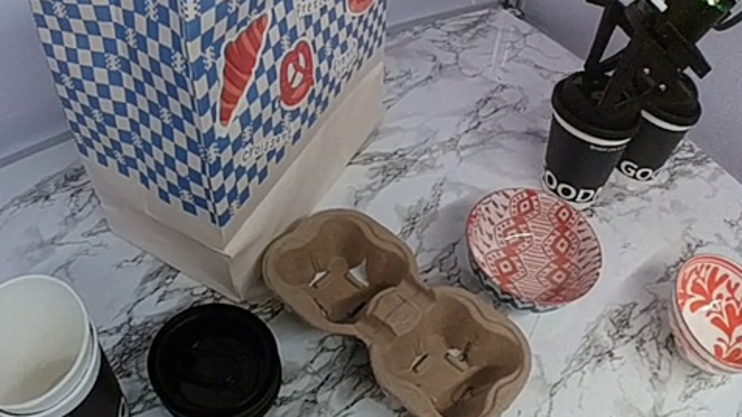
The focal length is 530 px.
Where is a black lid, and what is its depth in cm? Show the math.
Pixel: (212, 357)
Opposite edges: (152, 381), (277, 356)
Span in pixels = sqrt((277 - 152)^2 + (381 - 356)^2) = 127 px
Physical span: about 8.7 cm
Distance = focal length * physical span / span in pixels = 530 * 8.7 / 127 = 36.3 cm
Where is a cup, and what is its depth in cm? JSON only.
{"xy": [33, 363], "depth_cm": 29.4}
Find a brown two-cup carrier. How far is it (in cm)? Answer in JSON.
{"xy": [447, 355], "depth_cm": 38.5}
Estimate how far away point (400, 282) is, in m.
0.396
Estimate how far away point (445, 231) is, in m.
0.472
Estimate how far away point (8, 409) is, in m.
0.238
